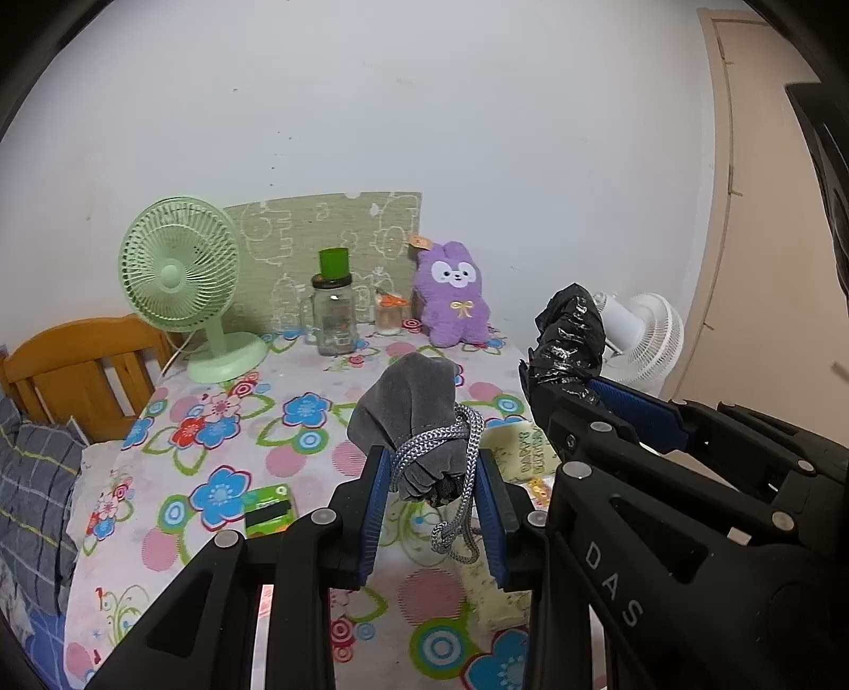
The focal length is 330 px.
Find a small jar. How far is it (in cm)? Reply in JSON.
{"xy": [390, 313], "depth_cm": 62.9}
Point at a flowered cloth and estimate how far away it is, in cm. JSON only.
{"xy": [228, 425], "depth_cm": 40.2}
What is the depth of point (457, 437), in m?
0.118
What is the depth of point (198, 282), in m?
0.367
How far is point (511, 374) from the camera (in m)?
0.545
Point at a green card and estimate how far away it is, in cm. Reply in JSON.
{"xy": [268, 512], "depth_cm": 26.8}
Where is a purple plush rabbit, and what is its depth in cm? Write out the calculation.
Location: (454, 295)
Endpoints: (424, 301), (481, 288)
Span in pixels = √((481 − 424)² + (301 − 288)²) = 58 px
Physical span ≈ 11.6 cm
Depth = focal length × physical span ÷ span in pixels = 330 × 11.6 ÷ 58 = 66.0 cm
